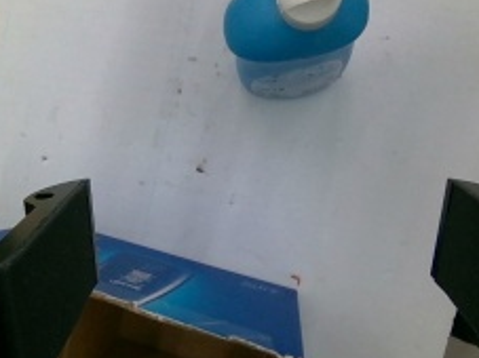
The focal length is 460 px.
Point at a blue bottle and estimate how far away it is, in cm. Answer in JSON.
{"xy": [296, 22], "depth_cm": 23.6}
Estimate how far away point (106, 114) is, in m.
0.44
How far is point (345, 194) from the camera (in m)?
0.42
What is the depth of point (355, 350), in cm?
42.6
